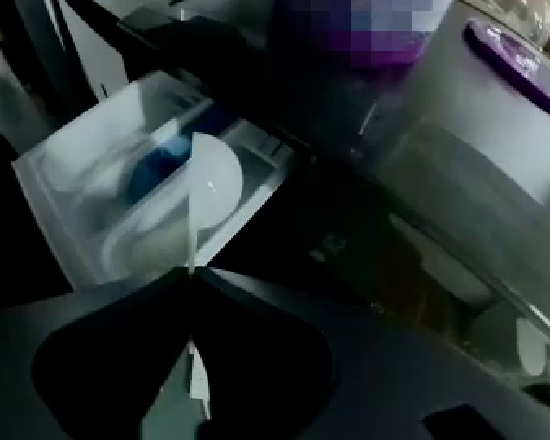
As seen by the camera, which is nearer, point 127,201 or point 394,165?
point 394,165

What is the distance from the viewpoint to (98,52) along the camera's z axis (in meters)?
0.34

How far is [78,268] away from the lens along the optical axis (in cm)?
11.2

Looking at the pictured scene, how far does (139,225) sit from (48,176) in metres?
0.09

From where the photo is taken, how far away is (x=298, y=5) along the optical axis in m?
0.13

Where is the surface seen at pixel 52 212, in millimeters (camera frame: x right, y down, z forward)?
(-136, 4, 116)

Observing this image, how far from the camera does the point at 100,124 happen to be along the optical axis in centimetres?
15.5

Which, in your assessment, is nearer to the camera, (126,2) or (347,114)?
(347,114)

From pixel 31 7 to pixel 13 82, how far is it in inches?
47.96

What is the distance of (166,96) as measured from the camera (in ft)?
0.64

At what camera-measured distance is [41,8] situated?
0.828 feet

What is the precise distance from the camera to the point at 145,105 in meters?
0.18

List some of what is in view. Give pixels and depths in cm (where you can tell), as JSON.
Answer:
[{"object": "open detergent drawer", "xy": [61, 180], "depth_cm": 13.5}, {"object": "white spoon", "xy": [209, 180]}, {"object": "blue insert", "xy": [158, 170], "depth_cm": 15.6}]

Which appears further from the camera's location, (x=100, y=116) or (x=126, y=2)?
(x=126, y=2)

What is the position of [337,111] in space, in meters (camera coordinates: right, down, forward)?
(0.037, -0.057, 0.130)

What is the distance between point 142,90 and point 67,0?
412 millimetres

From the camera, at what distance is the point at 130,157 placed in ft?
0.49

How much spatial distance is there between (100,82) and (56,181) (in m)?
0.48
